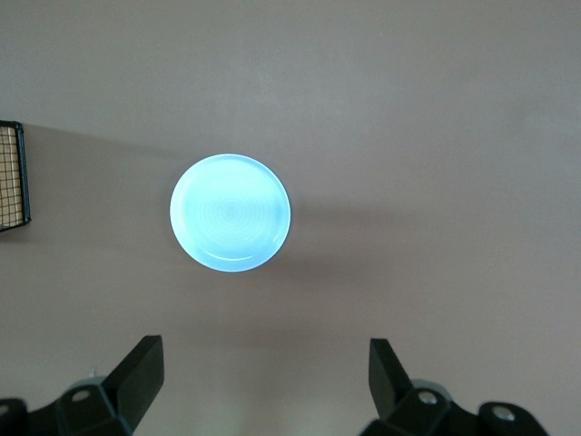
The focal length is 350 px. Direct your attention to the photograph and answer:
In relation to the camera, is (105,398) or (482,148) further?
(482,148)

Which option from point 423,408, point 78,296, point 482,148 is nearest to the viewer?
point 423,408

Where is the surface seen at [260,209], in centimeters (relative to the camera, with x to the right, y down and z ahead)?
(-5.2, -1.6, 55.6)

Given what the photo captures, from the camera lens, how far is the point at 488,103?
0.528 m

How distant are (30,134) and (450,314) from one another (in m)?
0.738

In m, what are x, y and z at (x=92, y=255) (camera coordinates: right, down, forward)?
(-0.331, 0.060, 0.575)

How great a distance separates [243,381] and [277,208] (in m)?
0.322

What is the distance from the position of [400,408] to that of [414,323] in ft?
1.796

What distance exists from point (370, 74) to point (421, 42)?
8.6 centimetres

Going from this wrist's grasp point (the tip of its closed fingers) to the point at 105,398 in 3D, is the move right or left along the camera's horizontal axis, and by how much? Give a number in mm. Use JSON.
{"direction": "left", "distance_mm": 46}

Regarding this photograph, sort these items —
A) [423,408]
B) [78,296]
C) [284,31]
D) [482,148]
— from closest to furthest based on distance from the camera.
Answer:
[423,408]
[284,31]
[482,148]
[78,296]

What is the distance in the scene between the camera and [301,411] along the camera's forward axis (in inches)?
25.18

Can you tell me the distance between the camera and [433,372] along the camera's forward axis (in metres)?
0.624

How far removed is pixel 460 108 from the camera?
0.530 meters

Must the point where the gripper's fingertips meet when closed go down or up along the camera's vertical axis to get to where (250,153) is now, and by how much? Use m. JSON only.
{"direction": "up", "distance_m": 0.161}

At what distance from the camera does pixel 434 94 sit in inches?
20.66

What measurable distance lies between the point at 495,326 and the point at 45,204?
0.778 m

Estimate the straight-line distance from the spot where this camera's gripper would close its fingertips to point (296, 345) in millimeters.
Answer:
475

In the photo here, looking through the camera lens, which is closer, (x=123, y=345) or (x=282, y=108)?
(x=282, y=108)

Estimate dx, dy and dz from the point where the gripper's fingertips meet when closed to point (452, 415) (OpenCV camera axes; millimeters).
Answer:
(57, -3, -64)

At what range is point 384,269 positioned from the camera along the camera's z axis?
58.3cm

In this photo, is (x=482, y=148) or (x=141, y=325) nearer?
(x=482, y=148)

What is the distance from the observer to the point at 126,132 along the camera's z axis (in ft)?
1.751

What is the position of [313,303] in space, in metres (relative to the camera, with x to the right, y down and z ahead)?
(0.035, 0.143, 0.595)

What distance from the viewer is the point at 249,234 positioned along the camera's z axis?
22.25 inches

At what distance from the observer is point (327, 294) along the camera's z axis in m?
0.592

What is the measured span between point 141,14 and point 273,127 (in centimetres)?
24.7
